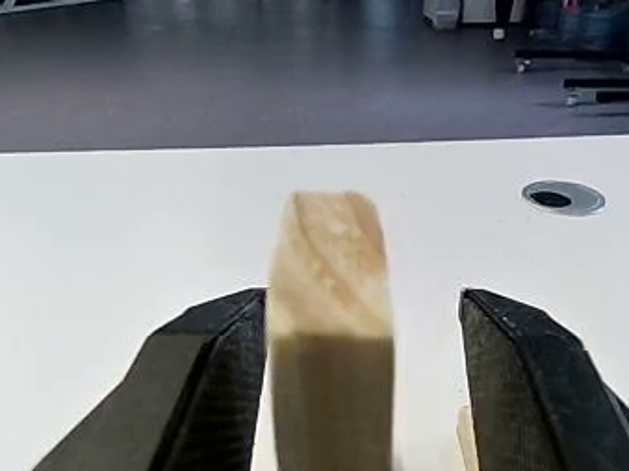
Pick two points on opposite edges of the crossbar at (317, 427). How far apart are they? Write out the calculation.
Actual size ~ 1.5 cm
Edges: (274, 430), (391, 424)
Size in pixels = sqrt((391 - 274)**2 + (430 - 424)**2) = 117 px
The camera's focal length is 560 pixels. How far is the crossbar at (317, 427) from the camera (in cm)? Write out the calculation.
Distance = focal length * actual size / size in pixels = 560 * 1.5 / 117 = 7.2 cm
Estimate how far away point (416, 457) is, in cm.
21.0
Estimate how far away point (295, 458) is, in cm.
7.7
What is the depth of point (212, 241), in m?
0.35
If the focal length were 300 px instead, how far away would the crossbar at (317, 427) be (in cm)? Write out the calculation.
Distance = focal length * actual size / size in pixels = 300 * 1.5 / 117 = 3.8 cm
